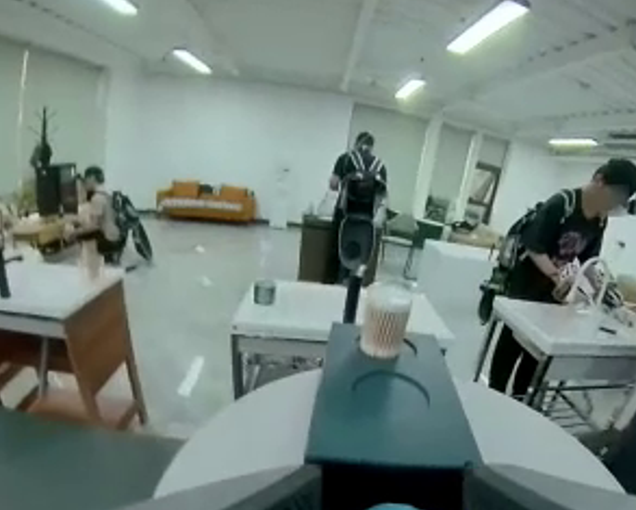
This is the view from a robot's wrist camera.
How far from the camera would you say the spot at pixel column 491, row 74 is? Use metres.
4.21
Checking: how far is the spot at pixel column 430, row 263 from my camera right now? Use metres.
3.97
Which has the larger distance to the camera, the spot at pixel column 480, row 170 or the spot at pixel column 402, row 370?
spot at pixel column 480, row 170
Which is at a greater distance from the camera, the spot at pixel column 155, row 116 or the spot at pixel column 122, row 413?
spot at pixel column 155, row 116
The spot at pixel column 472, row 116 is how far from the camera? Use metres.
5.50
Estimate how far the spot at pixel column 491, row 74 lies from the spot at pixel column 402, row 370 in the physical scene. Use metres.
5.32
